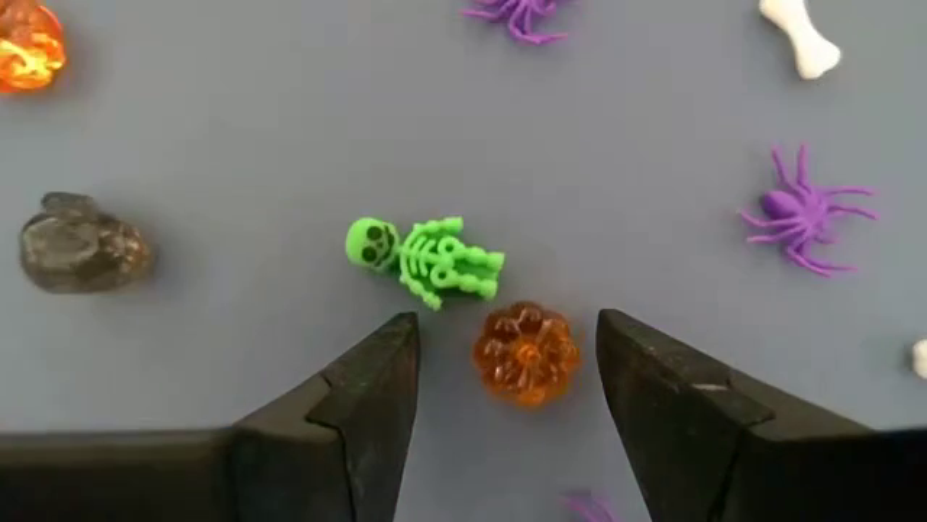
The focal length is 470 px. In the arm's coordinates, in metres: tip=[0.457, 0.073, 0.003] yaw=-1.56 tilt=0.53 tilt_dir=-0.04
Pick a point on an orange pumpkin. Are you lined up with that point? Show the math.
Orange pumpkin: at (527, 350)
Going straight down, the gripper lands at: (507, 342)
Error right in the image ≈ 0.004 m
Error up in the image ≈ -0.002 m
Image right, in the arm's axes = (cos(yaw), sin(yaw)) = (cos(-1.56), sin(-1.56)) = (0.011, -1.000)
Image up, in the arm's axes = (-sin(yaw), cos(yaw)) = (1.000, 0.011)
Move = error right × image right + error up × image up = 0.004 × (0.011, -1.000) + (-0.002) × (1.000, 0.011) = (-0.002, -0.004) m
Goal = tip + move = (0.457, 0.073) + (-0.002, -0.004) = (0.455, 0.069) m
Length of the move = √((-0.002)² + (-0.004)²) = 0.004 m
Lined up (within 0.02 m)? 0.004 < 0.02, so yes
